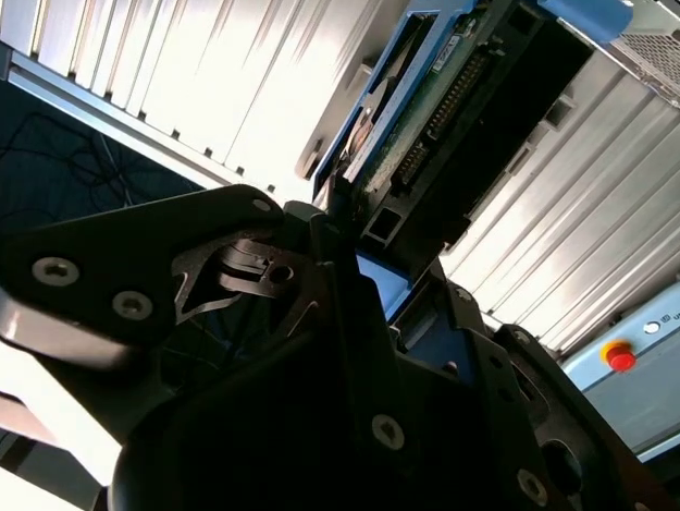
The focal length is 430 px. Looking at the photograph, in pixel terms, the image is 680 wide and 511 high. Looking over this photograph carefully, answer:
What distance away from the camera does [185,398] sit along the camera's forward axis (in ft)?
0.22

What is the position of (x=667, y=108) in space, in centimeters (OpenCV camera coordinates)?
(32.7, -14.7, 42.8)

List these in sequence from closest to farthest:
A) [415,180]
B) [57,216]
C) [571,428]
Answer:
[571,428] < [415,180] < [57,216]

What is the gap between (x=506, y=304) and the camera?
0.55m

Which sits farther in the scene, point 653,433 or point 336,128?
point 653,433

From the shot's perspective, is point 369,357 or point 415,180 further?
point 415,180

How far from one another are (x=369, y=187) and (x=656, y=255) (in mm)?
516

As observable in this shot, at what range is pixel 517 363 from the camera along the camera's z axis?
11.5 centimetres

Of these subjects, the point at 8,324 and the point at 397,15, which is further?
the point at 397,15

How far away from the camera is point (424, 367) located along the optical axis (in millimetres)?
93

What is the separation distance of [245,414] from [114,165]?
1.51 metres

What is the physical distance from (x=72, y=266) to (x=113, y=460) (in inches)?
1.26

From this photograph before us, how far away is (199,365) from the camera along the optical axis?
1691 mm

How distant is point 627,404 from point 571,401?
1.966ft

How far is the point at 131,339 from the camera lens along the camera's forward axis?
0.216 ft

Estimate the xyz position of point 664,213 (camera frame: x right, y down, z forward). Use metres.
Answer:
(0.363, -0.048, 0.480)

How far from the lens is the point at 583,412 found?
0.334 ft

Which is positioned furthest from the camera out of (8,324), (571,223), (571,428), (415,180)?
(571,223)

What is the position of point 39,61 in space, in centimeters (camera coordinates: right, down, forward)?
(-31.3, -20.2, 43.9)

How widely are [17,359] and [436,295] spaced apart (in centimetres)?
10.2

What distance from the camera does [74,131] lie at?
1317 mm

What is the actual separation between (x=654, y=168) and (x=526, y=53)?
45.8 centimetres

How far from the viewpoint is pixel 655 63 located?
0.34 meters
